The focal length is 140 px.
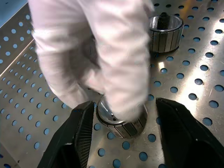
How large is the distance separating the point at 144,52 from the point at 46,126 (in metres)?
0.127

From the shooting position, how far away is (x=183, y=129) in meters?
0.067

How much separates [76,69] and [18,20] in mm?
179

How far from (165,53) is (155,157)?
0.332ft

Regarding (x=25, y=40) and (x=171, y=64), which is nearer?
(x=171, y=64)

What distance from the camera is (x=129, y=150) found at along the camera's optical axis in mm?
109

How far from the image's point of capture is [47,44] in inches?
3.33

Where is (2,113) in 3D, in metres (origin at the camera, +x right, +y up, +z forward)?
(-0.135, -0.036, 0.168)

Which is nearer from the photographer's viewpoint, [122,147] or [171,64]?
[122,147]

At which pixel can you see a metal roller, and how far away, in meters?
[121,122], 0.091 meters

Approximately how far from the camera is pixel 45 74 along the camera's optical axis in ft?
0.322

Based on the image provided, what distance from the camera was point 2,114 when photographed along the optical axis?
168mm

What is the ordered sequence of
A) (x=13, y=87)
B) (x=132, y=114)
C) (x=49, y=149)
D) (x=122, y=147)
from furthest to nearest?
1. (x=13, y=87)
2. (x=122, y=147)
3. (x=132, y=114)
4. (x=49, y=149)

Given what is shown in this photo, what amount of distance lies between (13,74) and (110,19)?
196mm

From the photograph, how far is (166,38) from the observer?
0.131 meters

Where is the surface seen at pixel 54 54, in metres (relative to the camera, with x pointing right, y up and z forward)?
(-0.037, 0.019, 0.087)

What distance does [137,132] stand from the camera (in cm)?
10.8

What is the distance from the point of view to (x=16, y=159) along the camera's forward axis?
0.442ft
